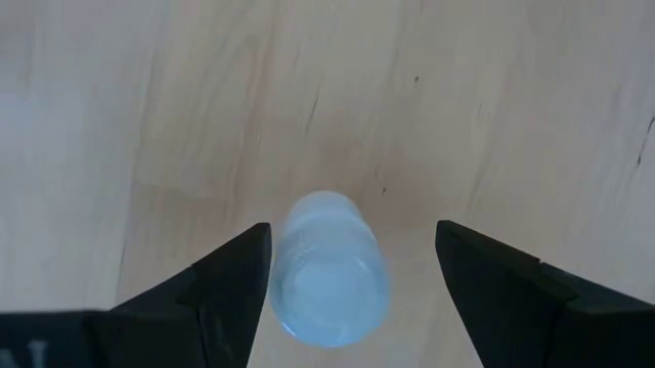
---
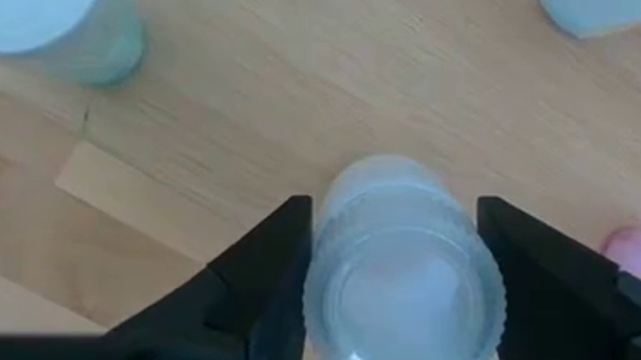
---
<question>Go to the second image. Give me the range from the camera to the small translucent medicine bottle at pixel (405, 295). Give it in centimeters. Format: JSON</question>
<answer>{"estimate_cm": 8.5}</answer>
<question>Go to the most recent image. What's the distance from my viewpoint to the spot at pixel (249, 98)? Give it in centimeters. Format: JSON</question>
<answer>{"estimate_cm": 14.0}</answer>
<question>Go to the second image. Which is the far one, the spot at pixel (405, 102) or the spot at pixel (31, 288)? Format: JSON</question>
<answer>{"estimate": "spot at pixel (31, 288)"}</answer>
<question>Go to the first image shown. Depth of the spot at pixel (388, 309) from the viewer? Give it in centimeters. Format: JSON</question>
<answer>{"estimate_cm": 14.7}</answer>
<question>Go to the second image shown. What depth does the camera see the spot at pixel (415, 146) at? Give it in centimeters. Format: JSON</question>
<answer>{"estimate_cm": 14.8}</answer>
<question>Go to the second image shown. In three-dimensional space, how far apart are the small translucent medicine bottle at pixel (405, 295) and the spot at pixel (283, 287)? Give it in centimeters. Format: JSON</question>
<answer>{"estimate_cm": 2.0}</answer>
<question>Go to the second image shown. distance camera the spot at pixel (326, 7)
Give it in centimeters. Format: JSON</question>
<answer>{"estimate_cm": 14.2}</answer>
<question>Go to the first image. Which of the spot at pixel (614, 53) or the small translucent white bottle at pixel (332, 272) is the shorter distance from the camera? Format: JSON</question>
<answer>{"estimate": "small translucent white bottle at pixel (332, 272)"}</answer>
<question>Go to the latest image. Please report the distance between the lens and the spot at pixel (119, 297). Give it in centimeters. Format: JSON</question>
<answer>{"estimate_cm": 27.9}</answer>
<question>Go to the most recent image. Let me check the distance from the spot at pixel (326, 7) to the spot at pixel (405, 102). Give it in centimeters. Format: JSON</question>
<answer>{"estimate_cm": 3.3}</answer>
